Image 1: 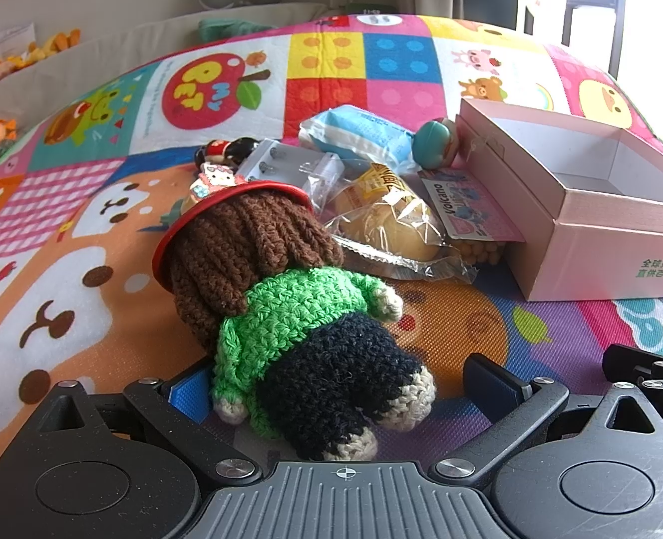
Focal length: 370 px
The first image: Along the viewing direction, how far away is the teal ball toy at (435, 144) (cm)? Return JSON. {"estimate_cm": 26}
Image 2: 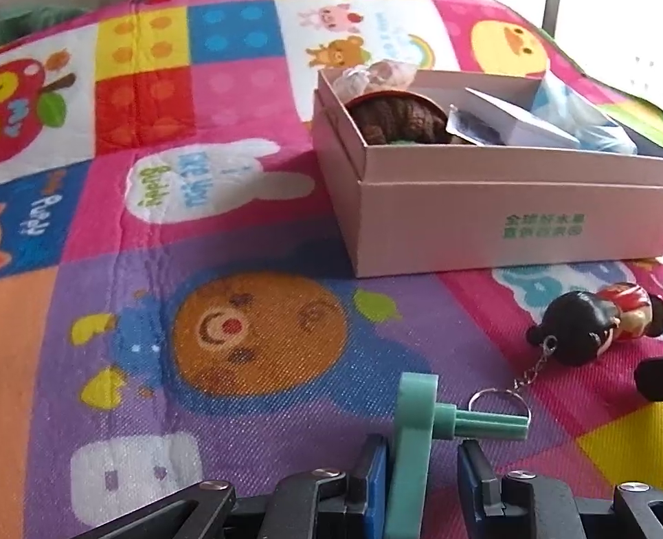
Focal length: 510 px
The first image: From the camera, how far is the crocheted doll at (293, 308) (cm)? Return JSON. {"estimate_cm": 12}
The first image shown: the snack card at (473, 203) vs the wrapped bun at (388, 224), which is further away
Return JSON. {"estimate": "snack card"}
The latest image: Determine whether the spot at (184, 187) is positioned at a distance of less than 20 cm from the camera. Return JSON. {"estimate": false}
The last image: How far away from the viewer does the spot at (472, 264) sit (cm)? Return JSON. {"estimate_cm": 26}
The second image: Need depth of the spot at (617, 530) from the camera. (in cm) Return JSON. {"estimate_cm": 7}
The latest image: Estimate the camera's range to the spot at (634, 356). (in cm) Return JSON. {"estimate_cm": 20}
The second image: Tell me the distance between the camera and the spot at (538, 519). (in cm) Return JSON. {"estimate_cm": 7}
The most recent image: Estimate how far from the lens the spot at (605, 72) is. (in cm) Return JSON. {"estimate_cm": 226}
